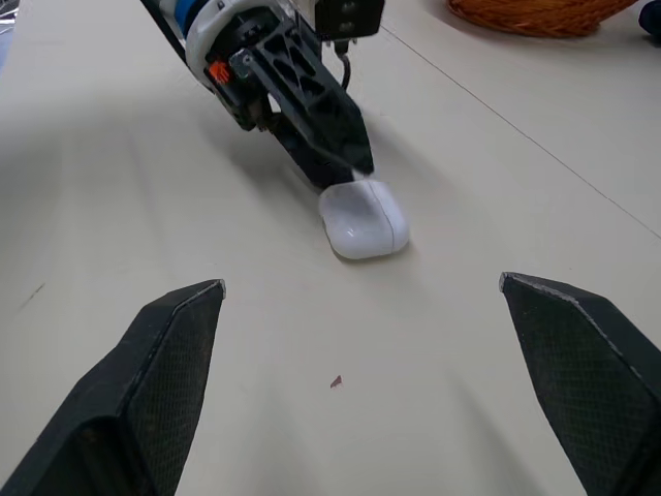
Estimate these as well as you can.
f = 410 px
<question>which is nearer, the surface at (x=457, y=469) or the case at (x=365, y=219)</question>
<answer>surface at (x=457, y=469)</answer>
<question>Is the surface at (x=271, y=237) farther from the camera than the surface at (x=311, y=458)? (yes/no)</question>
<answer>Yes</answer>
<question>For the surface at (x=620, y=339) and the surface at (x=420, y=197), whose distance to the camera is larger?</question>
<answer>surface at (x=420, y=197)</answer>
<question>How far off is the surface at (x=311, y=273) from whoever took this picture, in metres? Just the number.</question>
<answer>0.209</answer>
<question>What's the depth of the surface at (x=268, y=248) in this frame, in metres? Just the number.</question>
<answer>0.219</answer>
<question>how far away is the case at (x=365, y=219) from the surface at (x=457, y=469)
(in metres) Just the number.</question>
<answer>0.123</answer>
